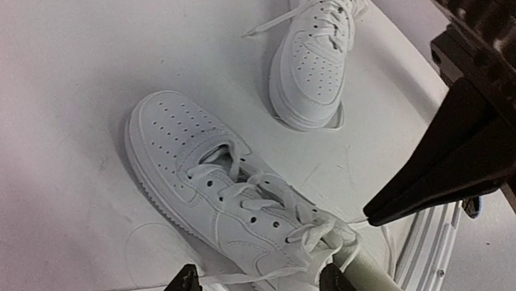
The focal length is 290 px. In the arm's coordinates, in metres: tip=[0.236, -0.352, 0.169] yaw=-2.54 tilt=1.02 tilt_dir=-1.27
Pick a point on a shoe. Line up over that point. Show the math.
Shoe: pixel (326, 0)
Where the gripper would land: (182, 272)
Error right in the picture ≈ 0.112 m
Error up in the picture ≈ 0.288 m
Picture right, in the arm's axes = (cos(yaw), sin(yaw)) = (cos(-2.54), sin(-2.54)) = (-0.824, -0.566)
Picture up, in the arm's axes = (-sin(yaw), cos(yaw)) = (0.566, -0.824)
Move = error right × picture right + error up × picture up = 0.112 × (-0.824, -0.566) + 0.288 × (0.566, -0.824) = (0.071, -0.301) m
Goal = tip + move = (0.236, -0.352) + (0.071, -0.301) = (0.307, -0.653) m
Length of the move = √(0.071² + (-0.301)²) = 0.309 m
Already lined up (within 0.02 m)? 0.309 ≥ 0.02, so no
